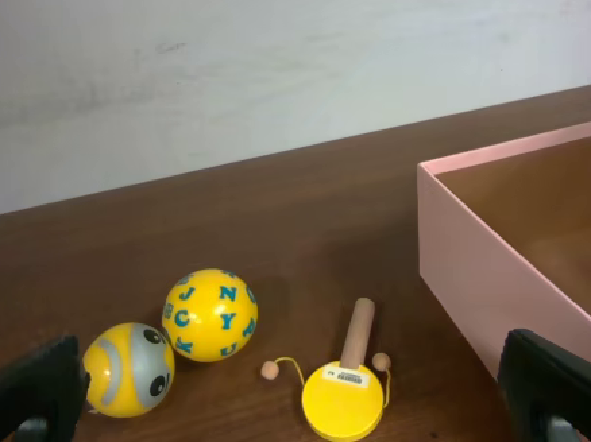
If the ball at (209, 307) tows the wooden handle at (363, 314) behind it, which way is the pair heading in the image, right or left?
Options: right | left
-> left
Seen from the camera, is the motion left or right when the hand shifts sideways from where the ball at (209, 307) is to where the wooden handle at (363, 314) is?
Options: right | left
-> right
